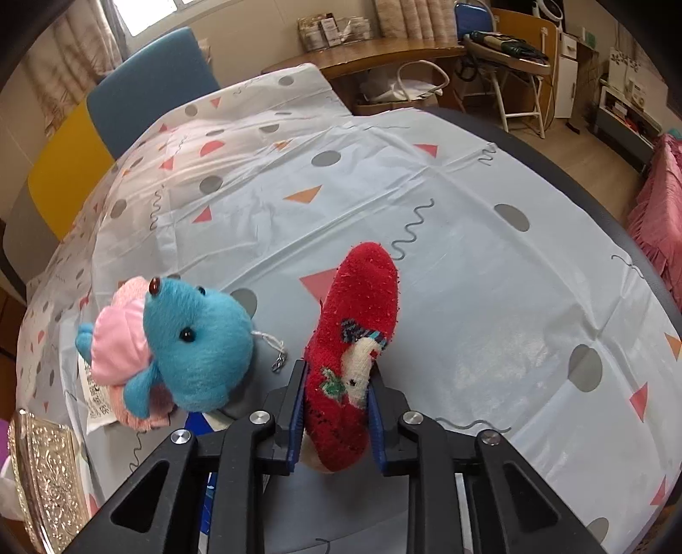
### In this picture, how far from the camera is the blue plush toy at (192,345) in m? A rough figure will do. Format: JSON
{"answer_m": 0.12}

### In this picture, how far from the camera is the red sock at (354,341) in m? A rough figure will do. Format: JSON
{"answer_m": 0.11}

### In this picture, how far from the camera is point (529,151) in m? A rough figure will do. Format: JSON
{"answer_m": 0.19}

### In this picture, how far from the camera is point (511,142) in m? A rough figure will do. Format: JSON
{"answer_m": 0.20}

